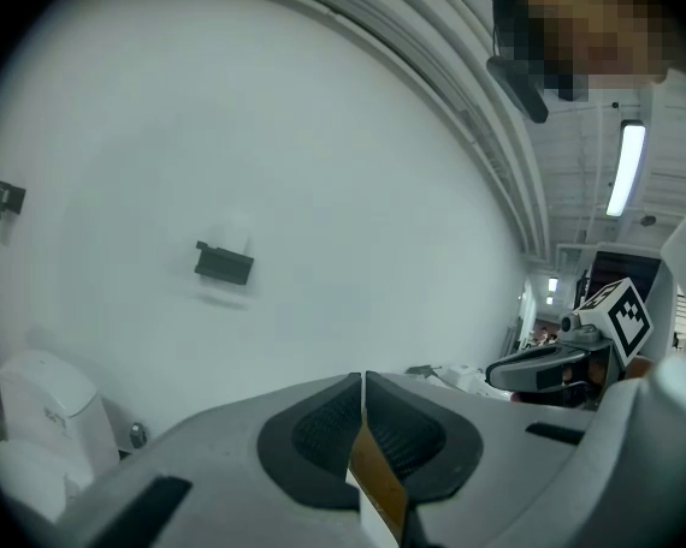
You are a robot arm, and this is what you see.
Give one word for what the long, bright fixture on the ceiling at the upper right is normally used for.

Lighting

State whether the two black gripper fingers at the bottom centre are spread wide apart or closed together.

Closed together

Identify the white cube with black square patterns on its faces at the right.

It is a marker cube with printed visual tags for tracking.

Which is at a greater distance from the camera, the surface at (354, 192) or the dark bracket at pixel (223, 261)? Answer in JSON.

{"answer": "surface at (354, 192)"}

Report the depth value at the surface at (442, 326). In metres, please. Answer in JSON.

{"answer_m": 1.199}

